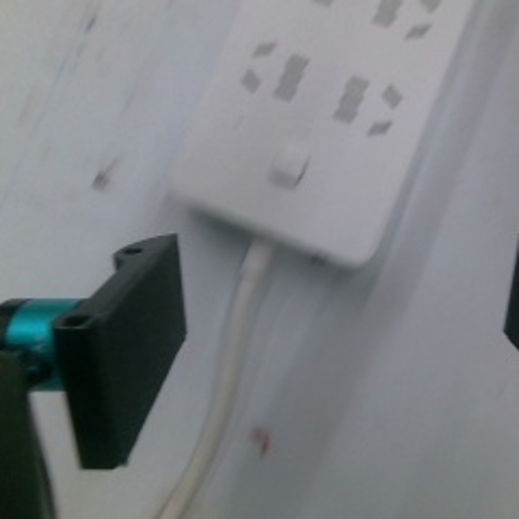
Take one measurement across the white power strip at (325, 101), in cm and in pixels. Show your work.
Real span ≈ 8.3 cm
Edge pixels: (221, 61), (419, 138)
Apparent span = √((419 − 221)² + (138 − 61)²) = 212 px
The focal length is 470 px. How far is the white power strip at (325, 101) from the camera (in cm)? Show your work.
Distance = focal length × real span / apparent span = 470 × 8.3 / 212 = 18.4 cm
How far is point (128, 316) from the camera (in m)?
0.081
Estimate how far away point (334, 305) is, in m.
0.205
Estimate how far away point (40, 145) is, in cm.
21.7
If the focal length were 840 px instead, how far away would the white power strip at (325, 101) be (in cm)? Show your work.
Distance = focal length × real span / apparent span = 840 × 8.3 / 212 = 32.9 cm
